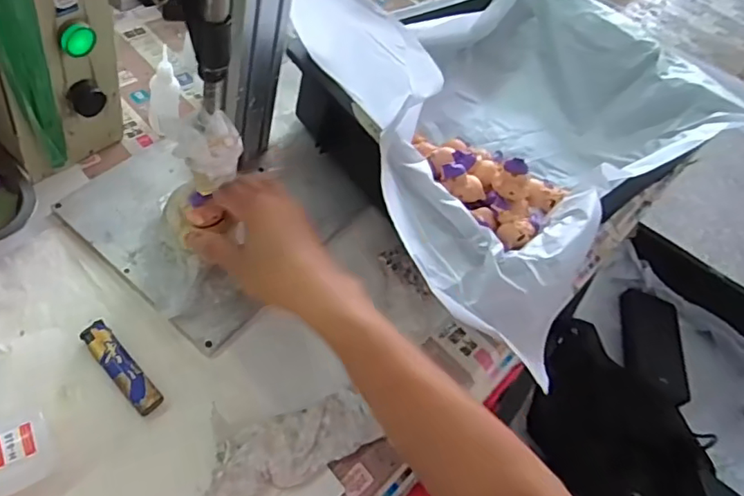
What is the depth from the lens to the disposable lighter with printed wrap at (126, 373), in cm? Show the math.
Edge pixels: (88, 326), (154, 410)
True size across the line of sight ≈ 8.1 cm
Size in pixels = √((154 - 88)² + (410 - 326)²) = 107 px
Focal length ≈ 560 px
Depth = focal length · true size / size in pixels = 560 · 8.1 / 107 = 42.4 cm
